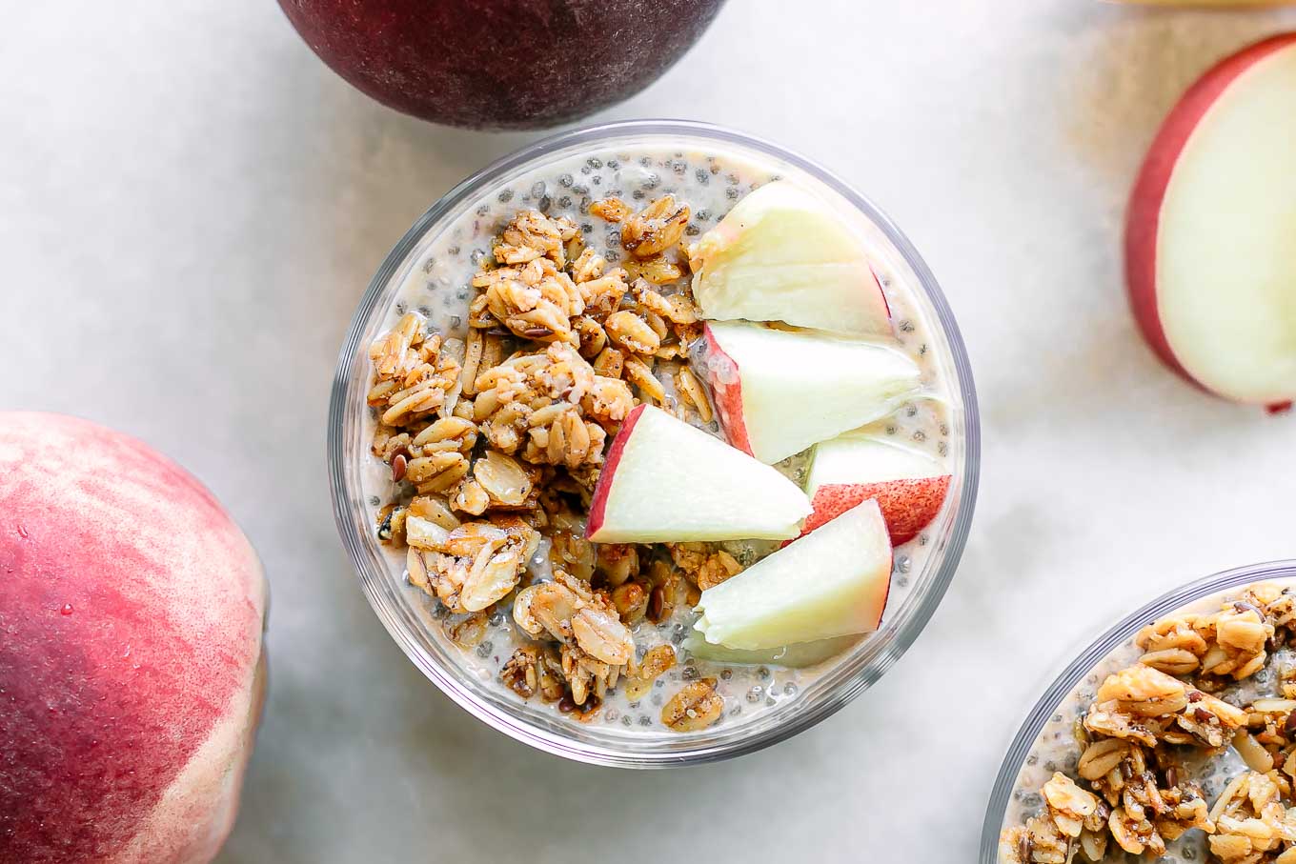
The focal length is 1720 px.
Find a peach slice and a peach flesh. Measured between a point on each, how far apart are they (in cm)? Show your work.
Peach slice: pixel (799, 386), depth ≈ 23.4 cm
Peach flesh: pixel (889, 497), depth ≈ 23.9 cm
Difference in the image plane ≈ 2.0 cm
Depth difference = 23.9 - 23.4 = 0.5 cm
Total distance = √(difference in the image plane² + depth difference²) = √(2.0² + 0.5²) = 2.1 cm
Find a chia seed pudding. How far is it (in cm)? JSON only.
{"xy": [607, 241], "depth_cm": 24.3}
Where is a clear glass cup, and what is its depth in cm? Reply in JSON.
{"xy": [551, 722], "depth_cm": 24.2}
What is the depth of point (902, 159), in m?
0.267
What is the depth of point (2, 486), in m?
0.217
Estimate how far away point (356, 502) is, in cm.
24.5
